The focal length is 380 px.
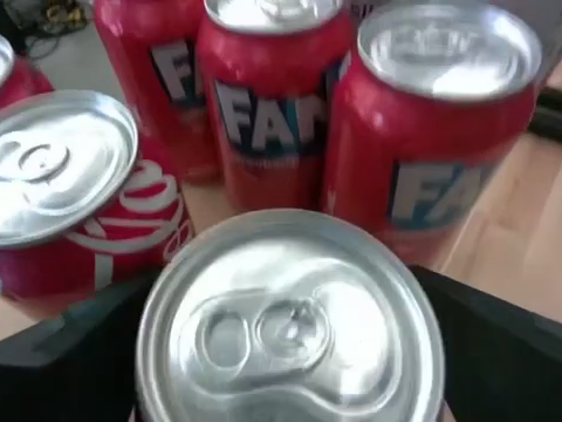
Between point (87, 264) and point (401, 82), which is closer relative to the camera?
point (87, 264)

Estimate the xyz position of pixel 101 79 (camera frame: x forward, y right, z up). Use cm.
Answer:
(193.3, -95.2, 69.9)

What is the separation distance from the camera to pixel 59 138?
98mm

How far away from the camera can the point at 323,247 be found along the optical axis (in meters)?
0.078

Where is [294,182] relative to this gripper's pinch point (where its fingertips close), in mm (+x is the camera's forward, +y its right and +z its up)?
(78, 5, 34)

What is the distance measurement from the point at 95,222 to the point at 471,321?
0.086 meters

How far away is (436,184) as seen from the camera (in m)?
0.128

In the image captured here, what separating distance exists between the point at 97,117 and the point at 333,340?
0.281 feet

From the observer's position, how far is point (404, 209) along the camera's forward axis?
0.140 metres

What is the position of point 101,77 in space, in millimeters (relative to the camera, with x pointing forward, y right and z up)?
(1940, -955, 707)

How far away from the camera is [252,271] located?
0.074m

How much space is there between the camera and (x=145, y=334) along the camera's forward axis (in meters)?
0.066

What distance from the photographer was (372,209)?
0.147 metres

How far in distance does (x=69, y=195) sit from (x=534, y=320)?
0.335 feet

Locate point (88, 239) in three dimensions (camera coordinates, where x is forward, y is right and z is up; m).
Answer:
(0.088, -0.047, -0.007)

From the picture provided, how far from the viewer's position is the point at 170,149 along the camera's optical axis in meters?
0.213

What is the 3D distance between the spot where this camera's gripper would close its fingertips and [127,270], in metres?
0.044

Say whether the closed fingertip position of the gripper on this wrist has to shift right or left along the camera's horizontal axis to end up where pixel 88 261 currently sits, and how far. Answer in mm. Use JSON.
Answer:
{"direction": "left", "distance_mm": 48}

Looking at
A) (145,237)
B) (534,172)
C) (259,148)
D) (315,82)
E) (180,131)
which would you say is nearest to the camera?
(145,237)

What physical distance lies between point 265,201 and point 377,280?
13.1 centimetres

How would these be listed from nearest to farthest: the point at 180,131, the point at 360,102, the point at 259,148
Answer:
the point at 360,102, the point at 259,148, the point at 180,131

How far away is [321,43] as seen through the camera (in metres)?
0.137

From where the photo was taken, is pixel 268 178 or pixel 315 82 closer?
pixel 315 82

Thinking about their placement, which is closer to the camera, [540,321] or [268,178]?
[540,321]

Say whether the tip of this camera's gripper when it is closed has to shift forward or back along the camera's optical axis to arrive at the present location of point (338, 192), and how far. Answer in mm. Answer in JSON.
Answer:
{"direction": "forward", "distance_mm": 49}

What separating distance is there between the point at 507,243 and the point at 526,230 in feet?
0.090

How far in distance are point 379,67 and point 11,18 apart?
278.7cm
